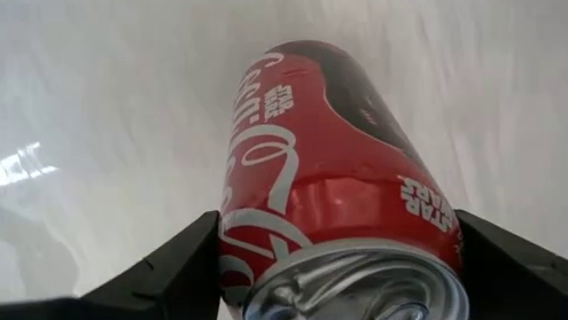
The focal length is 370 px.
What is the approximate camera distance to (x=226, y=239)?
85 mm

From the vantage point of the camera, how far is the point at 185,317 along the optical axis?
7.6 cm

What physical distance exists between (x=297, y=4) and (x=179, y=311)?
150 mm

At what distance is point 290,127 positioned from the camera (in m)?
0.098

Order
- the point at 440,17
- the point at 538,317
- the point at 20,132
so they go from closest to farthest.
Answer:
the point at 538,317 < the point at 440,17 < the point at 20,132

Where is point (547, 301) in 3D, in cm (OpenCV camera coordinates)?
(4.5, 2.4, 6.0)

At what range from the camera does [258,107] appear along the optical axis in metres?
0.116

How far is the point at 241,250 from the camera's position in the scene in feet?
0.266

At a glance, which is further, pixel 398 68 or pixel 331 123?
pixel 398 68

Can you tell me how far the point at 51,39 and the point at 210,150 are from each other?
9.2 cm

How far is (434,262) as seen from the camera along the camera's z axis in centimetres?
7.4

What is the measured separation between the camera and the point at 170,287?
6.9 cm

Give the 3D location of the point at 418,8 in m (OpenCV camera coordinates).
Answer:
(0.065, -0.073, 0.178)

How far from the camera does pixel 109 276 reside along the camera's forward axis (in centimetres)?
23.8

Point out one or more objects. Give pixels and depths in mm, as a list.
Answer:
- red can [335,209]: 75 mm

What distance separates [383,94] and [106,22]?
0.141m

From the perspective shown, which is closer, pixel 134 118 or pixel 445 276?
pixel 445 276
